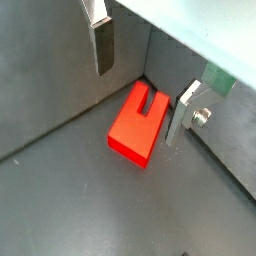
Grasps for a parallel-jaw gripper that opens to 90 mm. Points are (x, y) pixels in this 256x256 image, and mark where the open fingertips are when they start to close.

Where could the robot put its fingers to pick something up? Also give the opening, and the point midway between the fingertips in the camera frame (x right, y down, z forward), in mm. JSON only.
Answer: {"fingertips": [[117, 111], [164, 137]], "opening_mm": 84, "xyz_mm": [25, -6, 259]}

